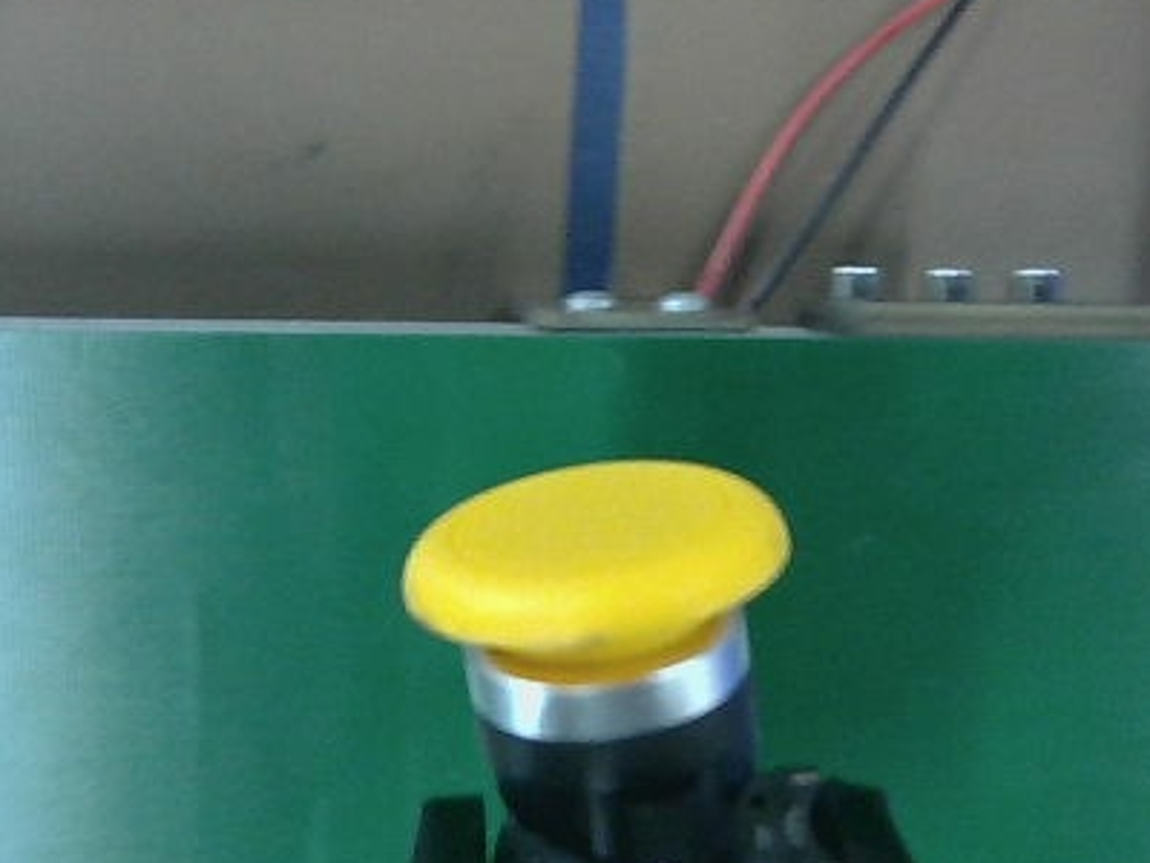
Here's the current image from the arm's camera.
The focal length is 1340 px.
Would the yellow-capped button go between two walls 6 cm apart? Yes
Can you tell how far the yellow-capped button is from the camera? 14.4 cm
